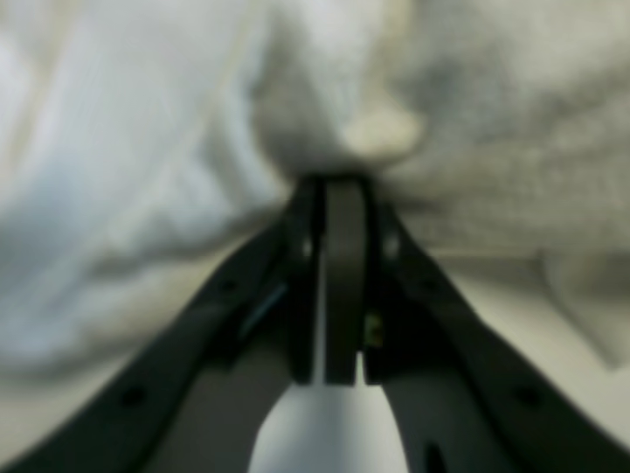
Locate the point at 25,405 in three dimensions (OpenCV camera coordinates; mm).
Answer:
(-73, 43, 123)

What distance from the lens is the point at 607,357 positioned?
12.9 centimetres

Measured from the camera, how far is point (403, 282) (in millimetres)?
83

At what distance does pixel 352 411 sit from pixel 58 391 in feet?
0.248

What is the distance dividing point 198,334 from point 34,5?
107mm

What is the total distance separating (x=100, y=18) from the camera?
0.400 feet

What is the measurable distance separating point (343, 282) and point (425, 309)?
19 mm

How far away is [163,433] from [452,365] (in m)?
0.040

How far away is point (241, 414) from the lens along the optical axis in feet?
0.270

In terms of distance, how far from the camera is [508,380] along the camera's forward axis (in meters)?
0.063

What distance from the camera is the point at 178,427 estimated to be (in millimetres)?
60

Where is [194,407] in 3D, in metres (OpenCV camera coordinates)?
(-0.016, 0.023, 0.064)

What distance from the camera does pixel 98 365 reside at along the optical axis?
0.125 m

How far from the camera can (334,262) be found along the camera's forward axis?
0.297ft

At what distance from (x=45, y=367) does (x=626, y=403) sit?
0.156 m

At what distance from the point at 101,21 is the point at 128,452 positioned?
109 mm

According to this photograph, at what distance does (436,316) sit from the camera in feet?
0.244

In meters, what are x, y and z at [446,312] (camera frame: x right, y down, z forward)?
(0.021, 0.012, 0.076)
